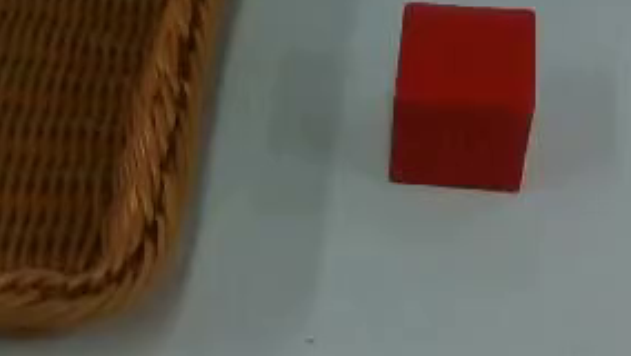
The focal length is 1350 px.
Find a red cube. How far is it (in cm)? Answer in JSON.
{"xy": [467, 92], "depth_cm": 47.6}
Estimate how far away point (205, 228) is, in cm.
50.6
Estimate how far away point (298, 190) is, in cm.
51.6
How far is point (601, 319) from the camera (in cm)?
47.0
